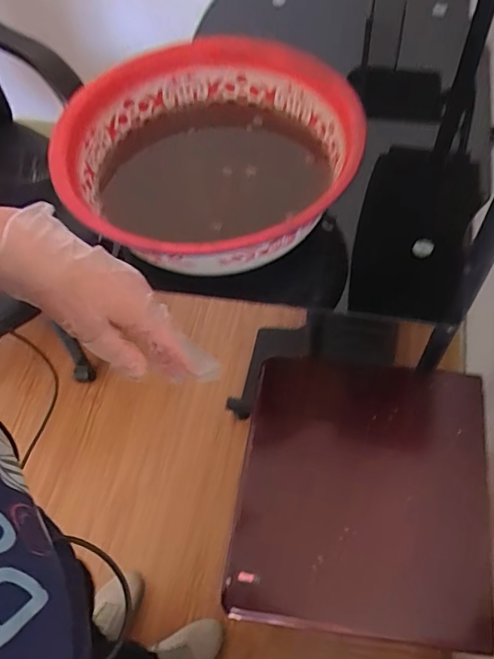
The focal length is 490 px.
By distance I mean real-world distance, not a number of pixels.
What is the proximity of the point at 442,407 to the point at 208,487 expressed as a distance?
0.786 meters

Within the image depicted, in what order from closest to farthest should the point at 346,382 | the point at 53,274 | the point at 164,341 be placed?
the point at 53,274 < the point at 164,341 < the point at 346,382

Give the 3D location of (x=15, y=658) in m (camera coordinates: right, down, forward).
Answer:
(-0.110, 0.156, 0.225)

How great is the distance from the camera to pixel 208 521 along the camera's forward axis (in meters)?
1.290

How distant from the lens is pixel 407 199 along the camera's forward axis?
1.389 meters

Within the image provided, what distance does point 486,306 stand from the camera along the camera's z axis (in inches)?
43.09

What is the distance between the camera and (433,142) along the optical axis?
1256mm

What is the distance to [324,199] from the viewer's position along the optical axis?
56.7 cm

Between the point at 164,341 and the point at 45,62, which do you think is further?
the point at 45,62

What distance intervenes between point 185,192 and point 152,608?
3.172 ft

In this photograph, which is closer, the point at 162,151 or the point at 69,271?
the point at 69,271

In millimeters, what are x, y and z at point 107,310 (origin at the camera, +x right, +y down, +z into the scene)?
(-106, -13, 393)

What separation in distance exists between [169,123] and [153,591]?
102.8cm

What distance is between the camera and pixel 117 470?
137.2 cm

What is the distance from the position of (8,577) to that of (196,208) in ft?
1.787

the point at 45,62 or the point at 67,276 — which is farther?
the point at 45,62

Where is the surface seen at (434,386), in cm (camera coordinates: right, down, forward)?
(30.3, 9.3, 77.3)

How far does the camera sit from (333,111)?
0.706 m

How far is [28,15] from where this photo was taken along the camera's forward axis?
1632mm

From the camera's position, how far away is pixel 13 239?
382 mm

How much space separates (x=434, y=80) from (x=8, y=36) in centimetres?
95.2

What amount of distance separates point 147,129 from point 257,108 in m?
0.168

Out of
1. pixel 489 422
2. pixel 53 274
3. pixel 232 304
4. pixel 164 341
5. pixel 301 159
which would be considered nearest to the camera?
pixel 53 274
